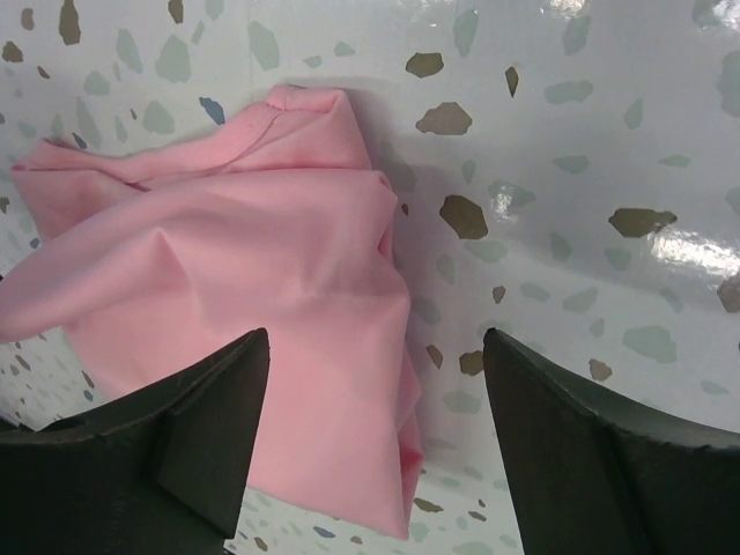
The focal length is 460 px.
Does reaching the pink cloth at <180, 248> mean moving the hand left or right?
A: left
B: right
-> A: left
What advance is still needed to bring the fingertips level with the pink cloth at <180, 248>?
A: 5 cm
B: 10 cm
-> A: 5 cm
